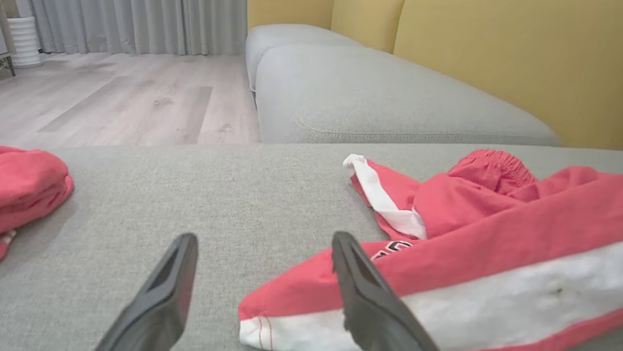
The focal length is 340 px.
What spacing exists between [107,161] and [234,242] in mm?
219

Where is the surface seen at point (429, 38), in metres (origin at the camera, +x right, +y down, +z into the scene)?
(0.432, -0.502, 1.380)

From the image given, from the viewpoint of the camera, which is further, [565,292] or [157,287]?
[565,292]

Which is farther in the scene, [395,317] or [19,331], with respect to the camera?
[19,331]

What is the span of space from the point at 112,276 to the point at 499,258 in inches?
9.19

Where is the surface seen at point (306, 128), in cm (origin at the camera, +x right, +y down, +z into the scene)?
(-1.1, -8.8, 66.6)

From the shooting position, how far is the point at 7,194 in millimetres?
204

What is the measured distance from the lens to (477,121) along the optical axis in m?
0.71

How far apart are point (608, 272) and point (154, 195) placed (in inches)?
12.54

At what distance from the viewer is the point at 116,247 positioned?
22.7 cm

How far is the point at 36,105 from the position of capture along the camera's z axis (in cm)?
172.4

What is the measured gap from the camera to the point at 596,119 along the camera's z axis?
2.429 feet

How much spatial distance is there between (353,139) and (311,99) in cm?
17.3

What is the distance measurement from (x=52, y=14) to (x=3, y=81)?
142.1 centimetres

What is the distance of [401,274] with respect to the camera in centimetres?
17.5

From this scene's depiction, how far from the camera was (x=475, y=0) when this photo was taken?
1133 millimetres

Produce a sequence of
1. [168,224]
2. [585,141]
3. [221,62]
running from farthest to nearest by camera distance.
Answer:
[221,62] → [585,141] → [168,224]

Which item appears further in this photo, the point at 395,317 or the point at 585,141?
the point at 585,141

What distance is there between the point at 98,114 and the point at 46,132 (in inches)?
11.74

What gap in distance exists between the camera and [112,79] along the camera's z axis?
234.6cm

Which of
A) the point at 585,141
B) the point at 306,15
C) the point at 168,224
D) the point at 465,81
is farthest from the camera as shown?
the point at 306,15

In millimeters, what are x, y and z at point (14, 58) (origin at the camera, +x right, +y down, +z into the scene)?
(-2327, -945, 2435)

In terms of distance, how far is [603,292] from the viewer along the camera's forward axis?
0.621 ft
